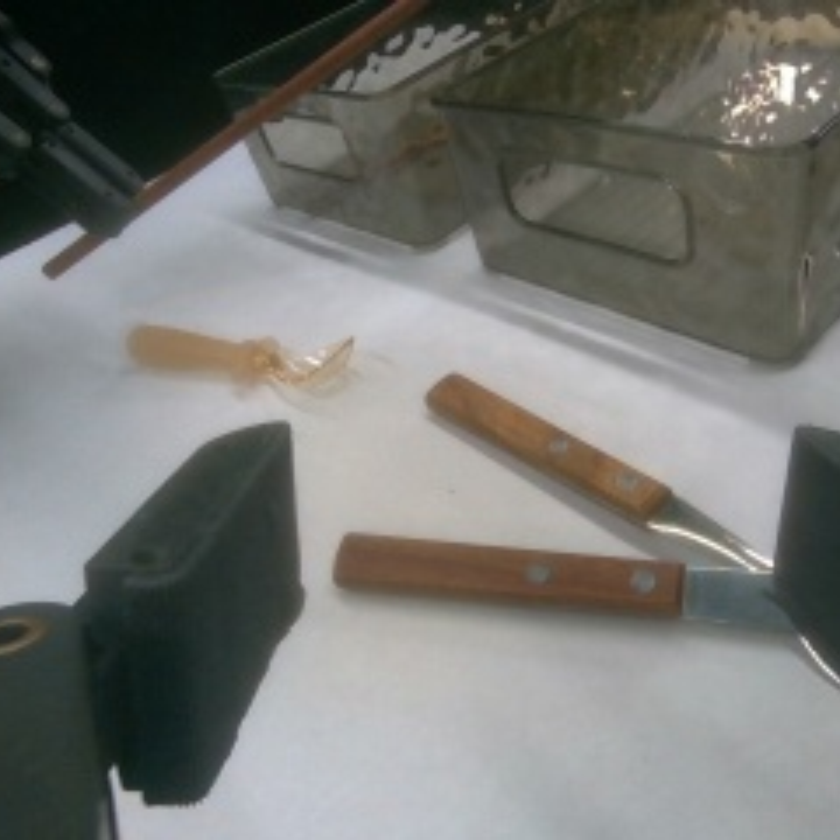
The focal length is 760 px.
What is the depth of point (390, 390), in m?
0.293
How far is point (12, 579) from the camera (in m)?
0.265
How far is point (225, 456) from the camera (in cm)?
8.6
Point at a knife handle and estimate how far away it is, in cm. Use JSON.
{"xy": [390, 565], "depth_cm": 21.4}
